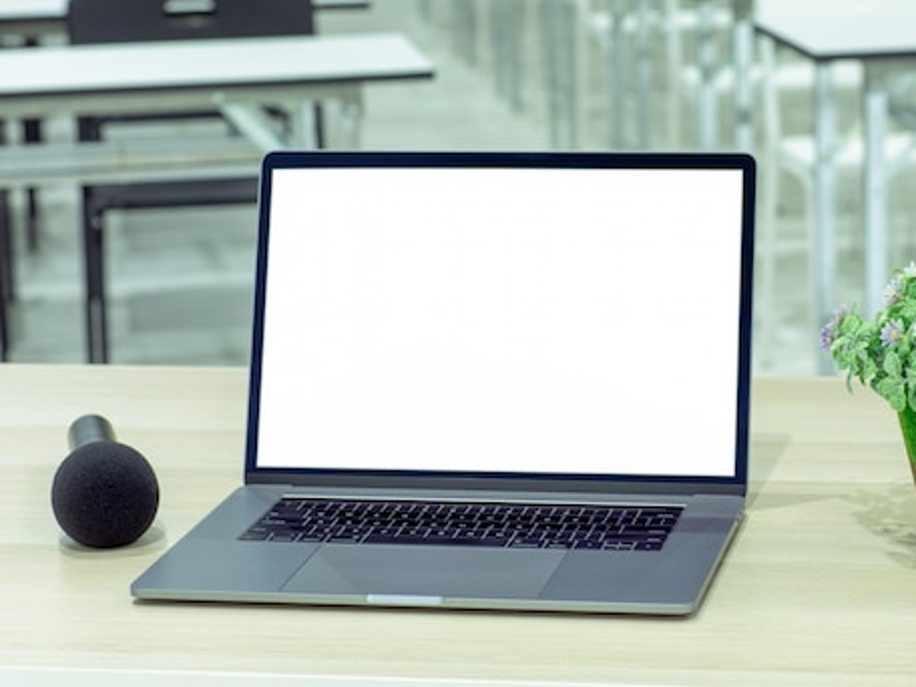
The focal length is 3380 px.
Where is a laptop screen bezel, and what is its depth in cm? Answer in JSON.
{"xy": [503, 477], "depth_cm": 231.6}
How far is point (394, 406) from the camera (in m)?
2.340
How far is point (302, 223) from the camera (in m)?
2.371
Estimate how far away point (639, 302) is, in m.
2.330
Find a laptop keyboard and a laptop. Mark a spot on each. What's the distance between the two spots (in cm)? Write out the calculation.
Laptop keyboard: at (467, 523), depth ≈ 226.8 cm
Laptop: at (487, 386), depth ≈ 233.4 cm
Difference in the image plane ≈ 9.0 cm
Depth difference = 233.4 - 226.8 = 6.6 cm
Distance = sqrt(difference in the image plane^2 + depth difference^2) = sqrt(9.0^2 + 6.6^2) = 11.2 cm
